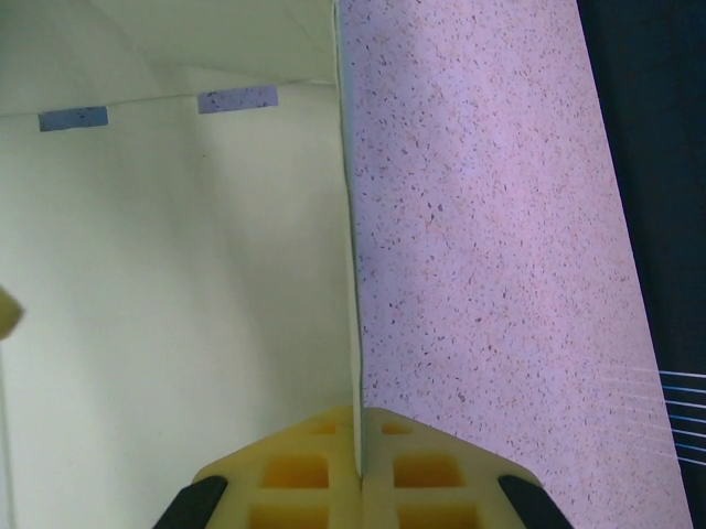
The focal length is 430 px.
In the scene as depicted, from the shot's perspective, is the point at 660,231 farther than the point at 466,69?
Yes

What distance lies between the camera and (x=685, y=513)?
0.464m

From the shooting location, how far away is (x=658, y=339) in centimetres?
45.3

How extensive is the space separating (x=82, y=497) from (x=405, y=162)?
195mm

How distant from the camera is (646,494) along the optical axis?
40.3 cm

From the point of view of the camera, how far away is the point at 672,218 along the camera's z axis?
405 millimetres

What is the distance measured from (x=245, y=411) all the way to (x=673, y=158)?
42.8cm

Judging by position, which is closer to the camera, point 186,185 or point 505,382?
point 186,185

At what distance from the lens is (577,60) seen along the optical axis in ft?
1.209

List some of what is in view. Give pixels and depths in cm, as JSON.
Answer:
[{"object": "upright panel", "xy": [166, 276], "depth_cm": 15.1}]

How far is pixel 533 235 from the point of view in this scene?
0.305 meters

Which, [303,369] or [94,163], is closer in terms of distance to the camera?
[94,163]

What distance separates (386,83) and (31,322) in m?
0.187

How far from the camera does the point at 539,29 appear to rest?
33.0cm

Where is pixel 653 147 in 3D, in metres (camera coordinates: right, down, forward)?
(0.276, -0.113, 0.394)

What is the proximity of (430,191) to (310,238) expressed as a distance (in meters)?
0.090

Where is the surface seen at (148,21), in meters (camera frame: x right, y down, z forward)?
(-0.073, -0.087, 0.151)

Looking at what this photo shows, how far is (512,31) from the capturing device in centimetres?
30.5
